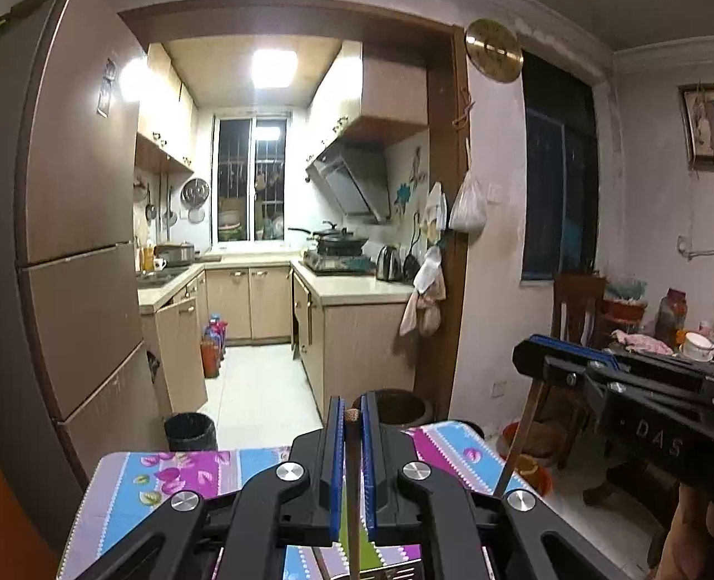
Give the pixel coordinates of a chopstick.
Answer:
(353,497)

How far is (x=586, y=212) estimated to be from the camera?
5.917 feet

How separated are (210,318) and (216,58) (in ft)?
6.97

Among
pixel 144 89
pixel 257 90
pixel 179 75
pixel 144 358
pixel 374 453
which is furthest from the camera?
pixel 257 90

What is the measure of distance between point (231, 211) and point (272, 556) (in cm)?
355.9

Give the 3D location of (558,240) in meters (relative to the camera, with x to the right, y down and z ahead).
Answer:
(1.161, -0.304, 1.728)

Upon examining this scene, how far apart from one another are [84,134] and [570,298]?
7.264 ft

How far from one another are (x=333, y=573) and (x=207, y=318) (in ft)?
8.87

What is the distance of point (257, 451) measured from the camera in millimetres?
575

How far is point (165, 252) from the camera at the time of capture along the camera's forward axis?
2506 mm

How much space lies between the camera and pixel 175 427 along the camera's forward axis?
1.37 metres

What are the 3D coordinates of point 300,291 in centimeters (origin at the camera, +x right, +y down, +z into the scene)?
(-39.3, 0.6, 235.0)

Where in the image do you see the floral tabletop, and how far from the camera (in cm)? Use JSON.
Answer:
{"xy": [157, 481], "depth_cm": 45.1}

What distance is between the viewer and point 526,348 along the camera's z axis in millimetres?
157

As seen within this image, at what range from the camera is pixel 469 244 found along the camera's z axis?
1.43 meters

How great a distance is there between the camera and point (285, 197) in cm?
339.2

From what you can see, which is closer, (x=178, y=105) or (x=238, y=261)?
(x=178, y=105)

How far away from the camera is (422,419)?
1.44m

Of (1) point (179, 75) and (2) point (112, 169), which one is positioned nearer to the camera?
(2) point (112, 169)
